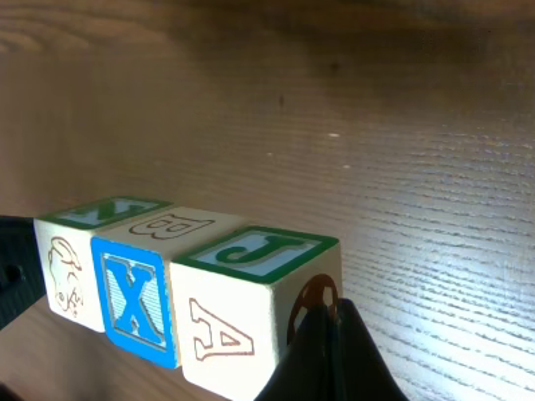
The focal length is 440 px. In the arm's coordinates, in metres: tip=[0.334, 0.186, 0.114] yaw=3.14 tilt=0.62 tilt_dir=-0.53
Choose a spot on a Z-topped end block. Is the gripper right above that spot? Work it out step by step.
Z-topped end block: at (66, 228)
Spot straight below the gripper: (463, 226)
Gap right in the picture ≈ -0.072 m
Gap up in the picture ≈ 0.018 m
Picture right, in the arm's axes = (cos(yaw), sin(yaw)) = (cos(3.14), sin(3.14)) = (-1.000, 0.002)
Picture up, in the arm's axes = (-sin(yaw), cos(yaw)) = (-0.002, -1.000)
Move = gap right × picture right + gap up × picture up = -0.072 × (-1.000, 0.002) + 0.018 × (-0.002, -1.000) = (0.072, -0.018) m
Goal = tip + move = (0.334, 0.186) + (0.072, -0.018) = (0.406, 0.168) m
Distance to move = √(0.072² + (-0.018)²) = 0.074 m
Lined up (within 0.02 m)? 0.074 ≥ 0.02, so no
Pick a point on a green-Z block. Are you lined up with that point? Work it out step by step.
Green-Z block: at (258, 254)
Spot straight below the gripper: (463, 226)
Gap right in the picture ≈ -0.016 m
Gap up in the picture ≈ 0.016 m, ignoring height (the point only appears below the landing spot because of the viewpoint)
Picture right, in the arm's axes = (cos(yaw), sin(yaw)) = (cos(3.14), sin(3.14)) = (-1.000, 0.002)
Picture up, in the arm's axes = (-sin(yaw), cos(yaw)) = (-0.002, -1.000)
Move = gap right × picture right + gap up × picture up = -0.016 × (-1.000, 0.002) + 0.016 × (-0.002, -1.000) = (0.016, -0.016) m
Goal = tip + move = (0.334, 0.186) + (0.016, -0.016) = (0.350, 0.170) m
Distance to move = √(0.016² + (-0.016)²) = 0.023 m
Lined up (within 0.02 m)? 0.023 ≥ 0.02, so no
